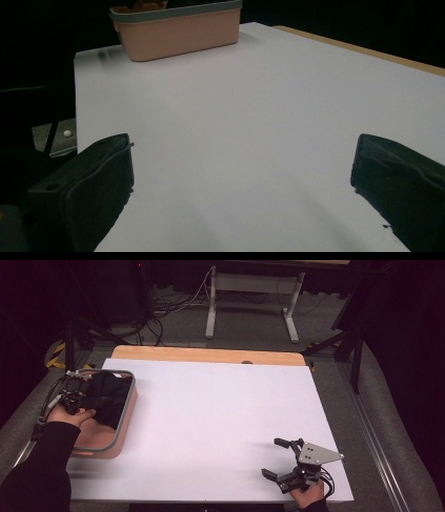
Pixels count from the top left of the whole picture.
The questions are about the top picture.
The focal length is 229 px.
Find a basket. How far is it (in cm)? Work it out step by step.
Location: (179, 25)
Endpoints: (116, 30), (238, 30)
Size in pixels = 238 − 116 = 122 px
Actual size ≈ 24.4 cm
Depth = focal length × actual size ÷ size in pixels = 229 × 24.4 ÷ 122 = 45.8 cm
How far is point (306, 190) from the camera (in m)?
0.189
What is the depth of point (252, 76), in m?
0.381
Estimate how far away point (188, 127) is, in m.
0.267
